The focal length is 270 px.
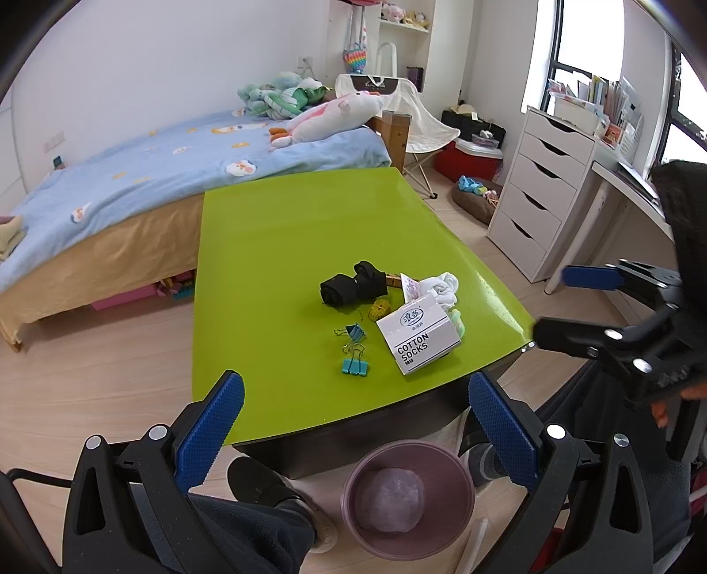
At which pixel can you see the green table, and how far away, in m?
[274, 247], 0.419 m

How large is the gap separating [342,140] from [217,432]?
2.551 ft

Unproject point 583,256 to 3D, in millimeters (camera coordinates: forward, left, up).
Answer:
(1016, -1150, 219)

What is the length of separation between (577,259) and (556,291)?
0.242 m

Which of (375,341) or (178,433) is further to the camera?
(375,341)

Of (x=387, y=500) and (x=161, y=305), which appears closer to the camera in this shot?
(x=387, y=500)

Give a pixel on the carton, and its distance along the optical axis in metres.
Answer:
(420, 340), 0.255 metres

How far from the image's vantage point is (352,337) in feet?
0.972

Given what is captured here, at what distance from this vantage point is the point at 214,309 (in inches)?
12.93

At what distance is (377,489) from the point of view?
1.557 feet

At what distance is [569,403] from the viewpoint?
0.243 meters

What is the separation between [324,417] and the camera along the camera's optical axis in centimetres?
24.5

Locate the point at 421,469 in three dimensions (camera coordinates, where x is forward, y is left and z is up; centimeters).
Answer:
(46.3, -13.1, -34.6)

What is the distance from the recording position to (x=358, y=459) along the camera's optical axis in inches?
20.22

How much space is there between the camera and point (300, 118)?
766 millimetres

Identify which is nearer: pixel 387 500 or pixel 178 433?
pixel 178 433

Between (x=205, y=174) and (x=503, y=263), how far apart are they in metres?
1.179

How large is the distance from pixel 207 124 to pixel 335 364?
1521 millimetres

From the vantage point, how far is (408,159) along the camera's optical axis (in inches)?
59.52
